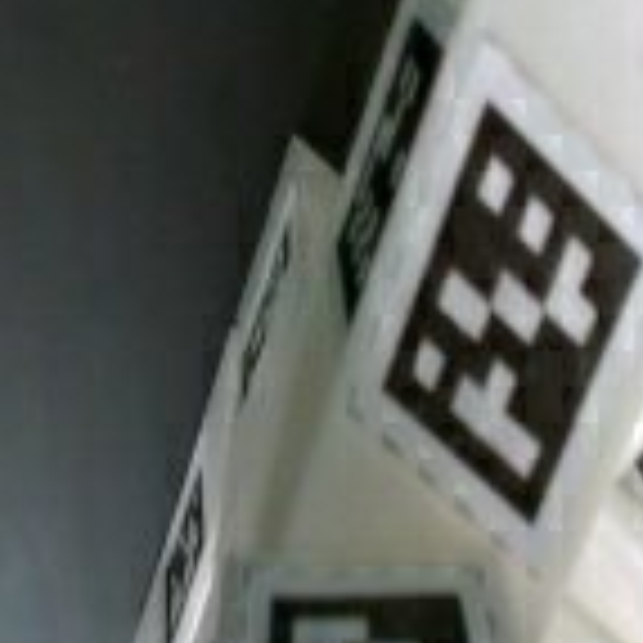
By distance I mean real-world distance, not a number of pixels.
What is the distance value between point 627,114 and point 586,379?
0.60 inches

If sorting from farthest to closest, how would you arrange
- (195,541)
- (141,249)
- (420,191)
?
1. (141,249)
2. (195,541)
3. (420,191)

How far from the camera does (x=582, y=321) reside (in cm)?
7.3

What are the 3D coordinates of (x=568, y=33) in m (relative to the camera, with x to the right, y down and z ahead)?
(0.023, -0.015, 0.066)

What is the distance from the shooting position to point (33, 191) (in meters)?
0.17

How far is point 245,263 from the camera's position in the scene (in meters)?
0.17

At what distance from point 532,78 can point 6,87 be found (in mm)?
136

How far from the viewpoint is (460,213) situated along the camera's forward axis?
67 millimetres

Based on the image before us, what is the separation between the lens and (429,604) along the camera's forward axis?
7.0 cm

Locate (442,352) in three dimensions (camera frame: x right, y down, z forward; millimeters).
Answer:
(12, 2, 70)

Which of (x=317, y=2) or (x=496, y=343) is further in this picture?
(x=317, y=2)

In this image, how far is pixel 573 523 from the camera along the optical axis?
7.3cm

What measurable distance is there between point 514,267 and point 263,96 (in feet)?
0.35

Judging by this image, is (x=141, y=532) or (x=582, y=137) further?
(x=141, y=532)

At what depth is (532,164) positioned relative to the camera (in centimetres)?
6.6

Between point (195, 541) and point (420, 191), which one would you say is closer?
point (420, 191)

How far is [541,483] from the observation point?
72mm

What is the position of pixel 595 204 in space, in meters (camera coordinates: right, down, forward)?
(0.027, -0.006, 0.069)

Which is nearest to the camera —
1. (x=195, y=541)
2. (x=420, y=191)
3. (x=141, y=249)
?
(x=420, y=191)

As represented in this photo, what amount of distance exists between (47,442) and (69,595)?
0.03 metres

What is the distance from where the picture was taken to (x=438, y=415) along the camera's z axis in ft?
0.23

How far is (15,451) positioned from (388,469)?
13.9 cm

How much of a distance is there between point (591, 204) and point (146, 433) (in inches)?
5.36
